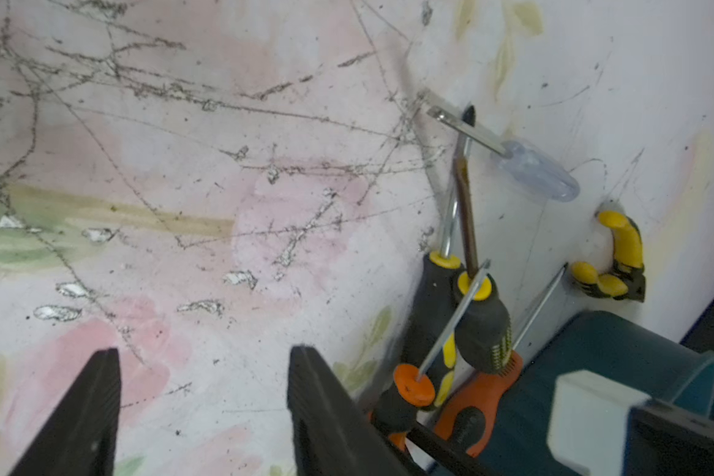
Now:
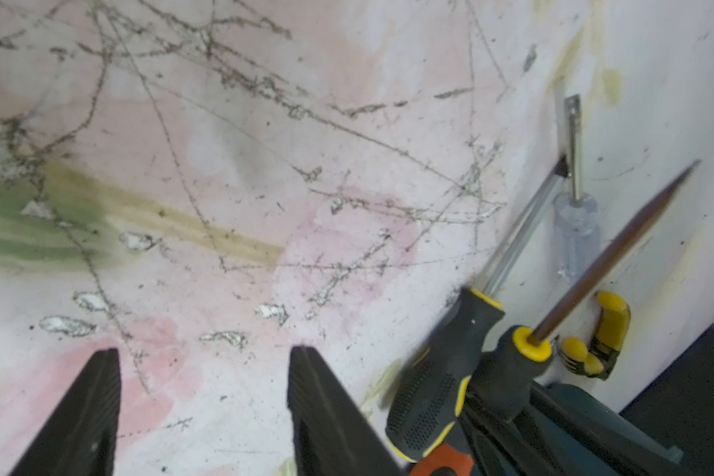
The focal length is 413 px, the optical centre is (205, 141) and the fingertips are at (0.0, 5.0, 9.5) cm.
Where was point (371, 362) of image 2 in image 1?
[357, 313]
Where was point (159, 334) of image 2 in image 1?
[139, 310]
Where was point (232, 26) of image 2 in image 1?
[131, 51]
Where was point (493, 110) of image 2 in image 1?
[404, 65]
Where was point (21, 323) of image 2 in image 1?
[19, 315]
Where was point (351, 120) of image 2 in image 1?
[263, 102]
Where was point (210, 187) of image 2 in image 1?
[149, 180]
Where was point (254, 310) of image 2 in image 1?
[222, 278]
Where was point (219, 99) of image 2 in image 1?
[137, 109]
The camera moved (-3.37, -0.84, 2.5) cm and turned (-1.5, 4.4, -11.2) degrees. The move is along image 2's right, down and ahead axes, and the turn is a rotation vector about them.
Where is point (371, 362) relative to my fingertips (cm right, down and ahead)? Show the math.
Match in image 1: (357, 313)
Lens distortion: small
With the camera's turn undone = (357, 313) rotated by (1.5, -4.4, 11.2) degrees = (287, 319)
Shift in x = 287 − 371 = -84 px
Pixels from centre = 287 − 205 = 82 px
Depth = (focal length × move right − pixels from centre × move ahead) / shift = (413 × (-3.37) − 82 × 2.5) / (-84) = (-1391.81 − 205) / (-84) = -1596.81 / (-84) = 19.0 cm
Right of the camera ≈ 7.6 cm
Down from the camera ≈ 9.5 cm
From the fingertips = (right, down, depth) − fingertips = (7.6, 9.5, 19.0) − (0.0, 5.0, 9.5) = (7.6, 4.5, 9.5) cm
Is that point where the fingertips would close? no
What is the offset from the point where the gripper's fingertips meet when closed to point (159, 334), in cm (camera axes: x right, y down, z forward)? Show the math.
Match in image 1: (139, 310)
Lens distortion: small
With the camera's turn undone = (139, 310) rotated by (1.5, -4.4, 11.2) degrees = (76, 281)
Shift in x = 76 − 159 = -83 px
Pixels from centre = 76 − 205 = -129 px
Depth = (focal length × move right − pixels from centre × move ahead) / shift = (413 × (-3.37) − (-129) × 2.5) / (-83) = (-1391.81 − (-322.5)) / (-83) = -1069.31 / (-83) = 12.9 cm
Right of the camera ≈ -1.4 cm
Down from the camera ≈ 5.6 cm
From the fingertips = (right, down, depth) − fingertips = (-1.4, 5.6, 12.9) − (0.0, 5.0, 9.5) = (-1.4, 0.6, 3.4) cm
Is that point where the fingertips would close? no
